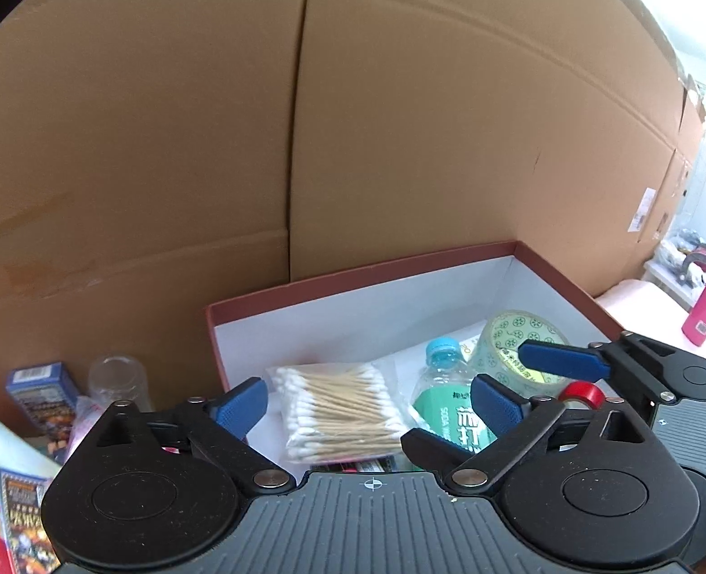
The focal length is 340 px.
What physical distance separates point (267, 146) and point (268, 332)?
11.9cm

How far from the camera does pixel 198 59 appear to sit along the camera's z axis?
0.126 m

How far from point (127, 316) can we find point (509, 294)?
339mm

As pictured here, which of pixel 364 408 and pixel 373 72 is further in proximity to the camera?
pixel 364 408

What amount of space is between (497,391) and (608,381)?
8.2 cm

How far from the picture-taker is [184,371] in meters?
0.235

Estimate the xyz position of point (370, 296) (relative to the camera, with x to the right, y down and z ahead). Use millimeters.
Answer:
(13, 7, 253)

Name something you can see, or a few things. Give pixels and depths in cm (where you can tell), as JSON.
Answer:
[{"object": "green-labelled water bottle", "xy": [447, 408]}, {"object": "pink bottle", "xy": [703, 315]}, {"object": "clear cup", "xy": [115, 381]}, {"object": "small red tape roll", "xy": [583, 393], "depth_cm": 21.4}, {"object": "blue carton", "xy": [40, 395]}]

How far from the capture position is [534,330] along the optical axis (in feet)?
0.898

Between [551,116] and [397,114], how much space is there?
157 millimetres

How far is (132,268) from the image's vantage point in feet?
0.573

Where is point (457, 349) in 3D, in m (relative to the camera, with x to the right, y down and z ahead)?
(0.087, 0.052, 0.269)

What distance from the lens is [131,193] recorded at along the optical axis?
0.151m

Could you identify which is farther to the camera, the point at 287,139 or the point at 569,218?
the point at 569,218

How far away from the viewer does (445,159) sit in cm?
22.3

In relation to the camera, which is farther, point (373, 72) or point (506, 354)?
point (506, 354)

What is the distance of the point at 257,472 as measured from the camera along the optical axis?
0.062 meters

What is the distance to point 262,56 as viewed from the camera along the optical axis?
5.52 inches
